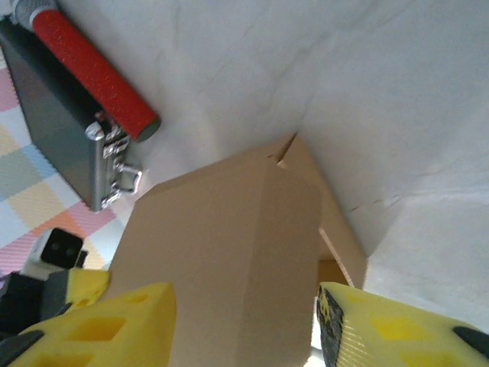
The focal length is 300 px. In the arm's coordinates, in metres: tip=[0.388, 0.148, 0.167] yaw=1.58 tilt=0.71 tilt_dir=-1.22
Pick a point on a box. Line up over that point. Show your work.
Box: pixel (234, 231)
Where the gripper would land: (401, 117)
Gap right in the image: about -0.051 m
Gap up in the image: about -0.052 m
Image right, in the arm's axes = (cos(yaw), sin(yaw)) = (cos(1.58), sin(1.58)) = (-0.009, 1.000)
Image up, in the arm's axes = (-sin(yaw), cos(yaw)) = (-1.000, -0.009)
Move = gap right * image right + gap up * image up = -0.051 * (-0.009, 1.000) + (-0.052) * (-1.000, -0.009) = (0.052, -0.051) m
Target = tip + move = (0.388, 0.148) + (0.052, -0.051) = (0.440, 0.097) m
Distance to move = sqrt(0.052^2 + (-0.051)^2) = 0.073 m
Lined up before moving (within 0.02 m)? 0.073 >= 0.02, so no
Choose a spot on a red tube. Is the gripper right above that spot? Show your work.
Red tube: pixel (72, 49)
Where the gripper would land: (401, 117)
Gap right in the image: about -0.359 m
Gap up in the image: about -0.008 m (measured parallel to the ground, though from here the point appears above the landing spot)
Image right, in the arm's axes = (cos(yaw), sin(yaw)) = (cos(1.58), sin(1.58)) = (-0.009, 1.000)
Image up, in the arm's axes = (-sin(yaw), cos(yaw)) = (-1.000, -0.009)
Move = gap right * image right + gap up * image up = -0.359 * (-0.009, 1.000) + (-0.008) * (-1.000, -0.009) = (0.011, -0.359) m
Target = tip + move = (0.388, 0.148) + (0.011, -0.359) = (0.399, -0.211) m
Distance to move = sqrt(0.011^2 + (-0.359)^2) = 0.359 m
Lined up (within 0.02 m)? 0.359 >= 0.02, so no
